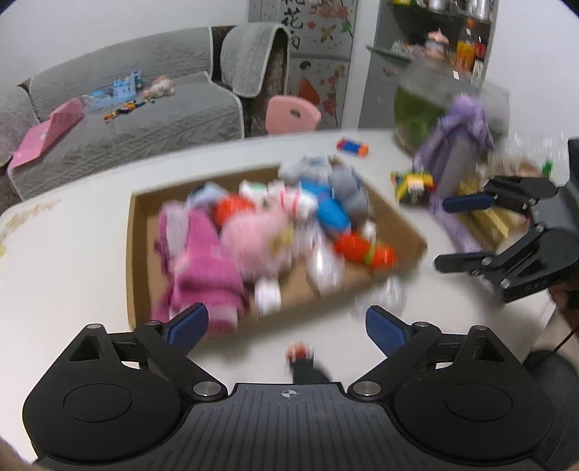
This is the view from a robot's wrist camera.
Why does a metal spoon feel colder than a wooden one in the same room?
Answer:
Metal conducts heat away from your hand faster than wood does.
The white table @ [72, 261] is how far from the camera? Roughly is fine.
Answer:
About 29 cm.
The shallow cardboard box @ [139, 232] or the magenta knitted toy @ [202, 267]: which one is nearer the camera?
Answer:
The magenta knitted toy.
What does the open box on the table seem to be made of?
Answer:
It seems to be made of brown cardboard.
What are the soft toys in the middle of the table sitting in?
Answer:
an open box
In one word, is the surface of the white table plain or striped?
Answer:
plain
